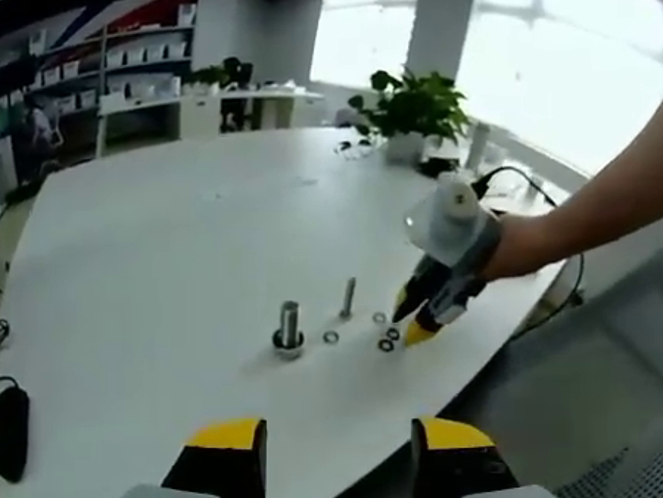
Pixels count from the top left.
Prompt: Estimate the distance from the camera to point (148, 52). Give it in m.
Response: 3.39 m.

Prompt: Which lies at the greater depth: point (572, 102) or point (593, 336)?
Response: Point (572, 102).

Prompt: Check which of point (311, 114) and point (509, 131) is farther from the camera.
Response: Point (311, 114).

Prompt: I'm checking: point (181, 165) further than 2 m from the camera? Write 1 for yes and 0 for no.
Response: 0

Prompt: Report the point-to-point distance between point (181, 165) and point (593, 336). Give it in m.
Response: 0.99 m.

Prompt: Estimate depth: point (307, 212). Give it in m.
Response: 0.64 m.

